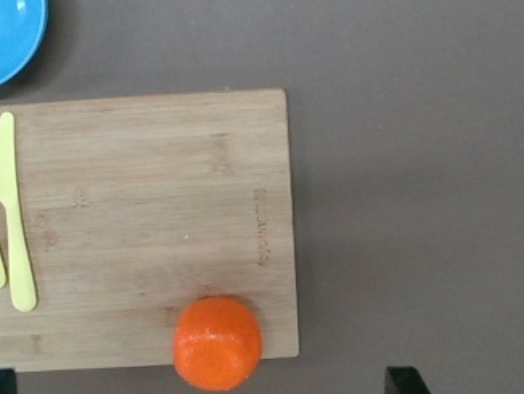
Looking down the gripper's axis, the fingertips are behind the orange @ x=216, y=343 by 31.3 cm.
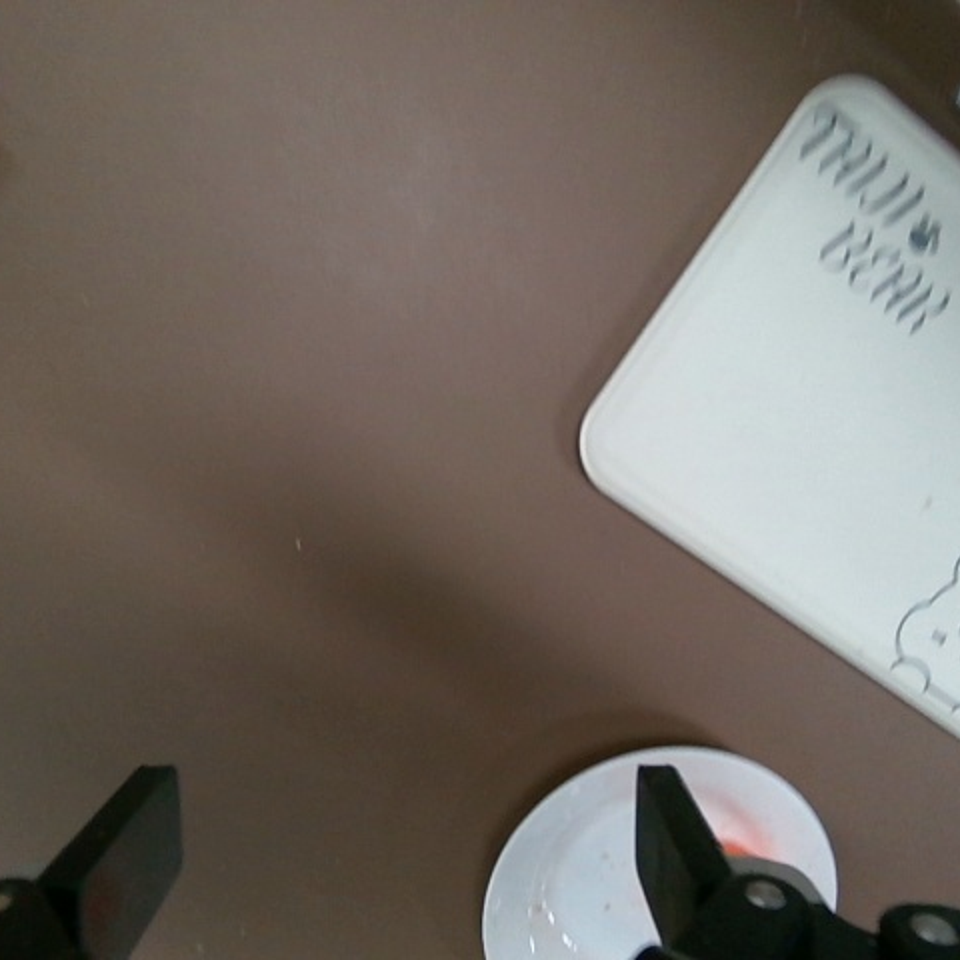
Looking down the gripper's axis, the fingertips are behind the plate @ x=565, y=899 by 31.6 cm.
